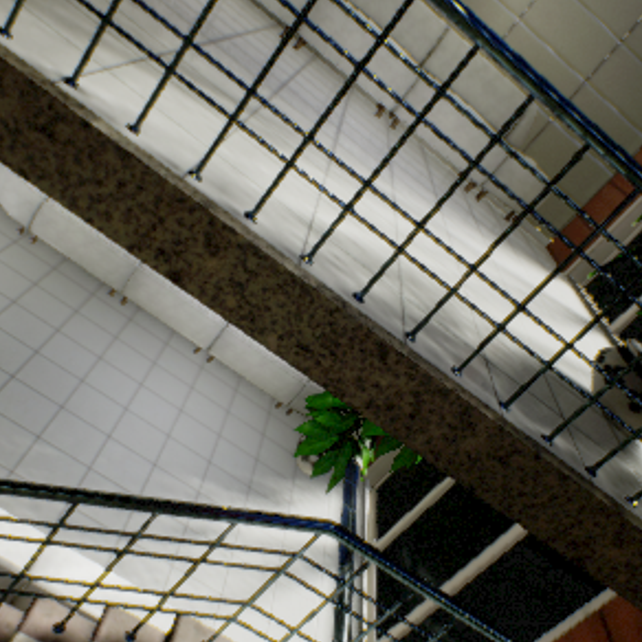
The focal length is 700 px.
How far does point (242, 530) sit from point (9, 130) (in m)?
5.13

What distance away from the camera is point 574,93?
789 cm

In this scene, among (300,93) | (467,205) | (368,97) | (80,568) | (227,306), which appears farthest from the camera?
(368,97)

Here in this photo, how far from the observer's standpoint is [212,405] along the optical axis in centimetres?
800

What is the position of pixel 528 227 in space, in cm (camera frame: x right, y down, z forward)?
(250, -110, 850)

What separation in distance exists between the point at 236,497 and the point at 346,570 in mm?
1412

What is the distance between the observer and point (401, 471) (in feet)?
28.0

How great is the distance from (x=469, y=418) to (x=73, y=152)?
1678 mm

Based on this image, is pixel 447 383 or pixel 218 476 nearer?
pixel 447 383

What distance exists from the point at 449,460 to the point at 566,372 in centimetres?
166

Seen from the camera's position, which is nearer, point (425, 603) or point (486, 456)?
point (486, 456)

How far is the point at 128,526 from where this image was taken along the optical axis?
5.86 meters

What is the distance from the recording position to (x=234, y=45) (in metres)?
5.09

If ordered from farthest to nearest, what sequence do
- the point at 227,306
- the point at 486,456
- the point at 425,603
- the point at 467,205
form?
the point at 467,205
the point at 425,603
the point at 486,456
the point at 227,306

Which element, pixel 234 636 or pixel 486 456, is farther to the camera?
pixel 234 636

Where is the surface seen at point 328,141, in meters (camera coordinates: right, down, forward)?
(0.05, -1.16, 4.67)

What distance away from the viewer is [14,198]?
7981 mm

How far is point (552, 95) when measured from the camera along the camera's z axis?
2.33 meters

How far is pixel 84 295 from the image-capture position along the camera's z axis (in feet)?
26.4

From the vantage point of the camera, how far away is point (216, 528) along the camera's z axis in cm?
651

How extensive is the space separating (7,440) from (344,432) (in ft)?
11.4

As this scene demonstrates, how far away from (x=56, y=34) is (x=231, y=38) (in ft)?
8.80

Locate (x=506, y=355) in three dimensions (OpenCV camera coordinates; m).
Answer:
(0.93, 0.18, 3.51)
